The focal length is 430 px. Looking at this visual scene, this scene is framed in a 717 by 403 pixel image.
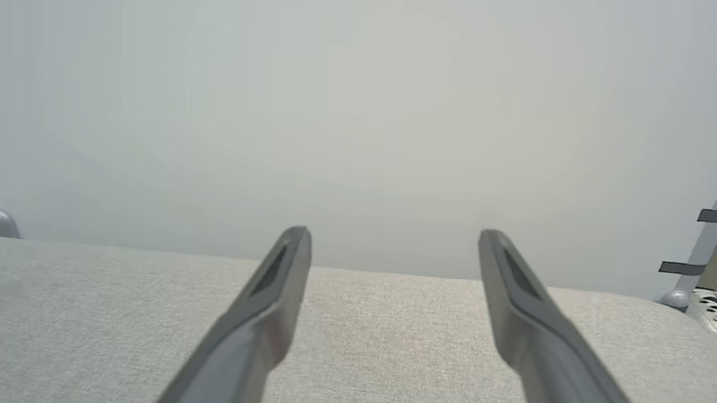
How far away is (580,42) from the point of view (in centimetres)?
49.2

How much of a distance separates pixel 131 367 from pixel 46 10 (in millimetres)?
550

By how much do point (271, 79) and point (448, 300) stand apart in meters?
0.378

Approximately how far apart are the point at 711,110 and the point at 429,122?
35.4cm

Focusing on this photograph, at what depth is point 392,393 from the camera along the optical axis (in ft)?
1.011

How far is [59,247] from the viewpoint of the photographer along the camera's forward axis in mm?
501

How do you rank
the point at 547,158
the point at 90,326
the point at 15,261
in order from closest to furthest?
the point at 90,326 → the point at 15,261 → the point at 547,158

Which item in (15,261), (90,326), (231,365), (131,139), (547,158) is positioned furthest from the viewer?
(131,139)

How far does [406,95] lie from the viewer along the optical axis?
56.2 cm

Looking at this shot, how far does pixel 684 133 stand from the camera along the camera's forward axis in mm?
516

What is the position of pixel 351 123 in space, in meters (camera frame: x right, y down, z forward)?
(-0.010, -0.109, 0.594)

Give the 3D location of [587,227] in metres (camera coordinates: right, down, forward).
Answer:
(0.337, 0.039, 0.602)

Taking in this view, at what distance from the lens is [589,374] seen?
6.6cm

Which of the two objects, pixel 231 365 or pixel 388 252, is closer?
pixel 231 365

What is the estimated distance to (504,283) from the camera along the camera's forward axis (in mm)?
86

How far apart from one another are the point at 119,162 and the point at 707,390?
0.803 meters

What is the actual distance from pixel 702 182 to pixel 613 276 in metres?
0.186

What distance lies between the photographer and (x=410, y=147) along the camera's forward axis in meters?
0.595

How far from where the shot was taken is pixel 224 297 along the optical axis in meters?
0.408

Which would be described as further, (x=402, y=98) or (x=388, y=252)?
(x=388, y=252)

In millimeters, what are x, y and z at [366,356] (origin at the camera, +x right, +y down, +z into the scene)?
(7, 125, 341)

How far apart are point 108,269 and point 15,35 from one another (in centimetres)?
43.7
